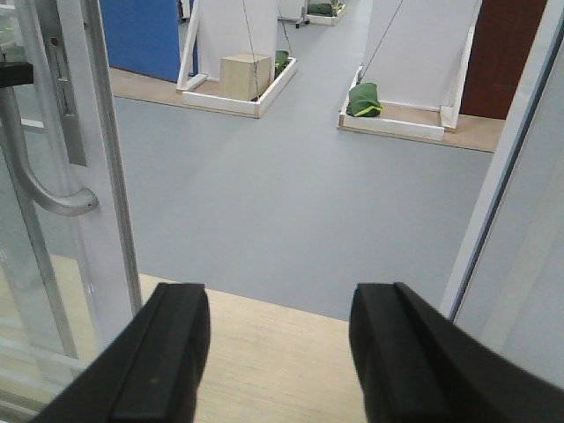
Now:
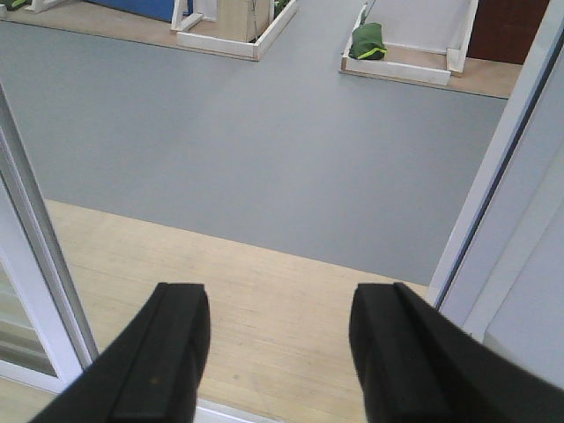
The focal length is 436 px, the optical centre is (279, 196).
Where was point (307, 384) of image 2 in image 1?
out of view
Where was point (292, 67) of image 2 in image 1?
[291, 123]
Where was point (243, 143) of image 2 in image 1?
[244, 196]
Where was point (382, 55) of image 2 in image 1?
[378, 112]
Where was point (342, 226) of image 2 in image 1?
[342, 279]
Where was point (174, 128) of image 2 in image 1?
[177, 182]
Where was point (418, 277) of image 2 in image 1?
hidden
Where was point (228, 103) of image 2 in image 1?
[230, 158]
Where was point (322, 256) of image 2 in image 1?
[322, 310]
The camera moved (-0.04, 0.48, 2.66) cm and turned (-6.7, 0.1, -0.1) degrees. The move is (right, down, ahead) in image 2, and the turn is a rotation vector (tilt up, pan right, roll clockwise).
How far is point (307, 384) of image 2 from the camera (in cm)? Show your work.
In image 1: out of view, so can't triangulate
Depth by eye ≈ 105.8 cm
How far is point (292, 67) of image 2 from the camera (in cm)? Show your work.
In image 1: (291, 123)
Lens distortion: small
Without the rotation = (291, 123) rotated by (6.7, -0.1, 0.1) degrees = (291, 69)
Shift in y = 69 − 67 = 2 px, too small to triangulate
Depth by eye ≈ 258.5 cm
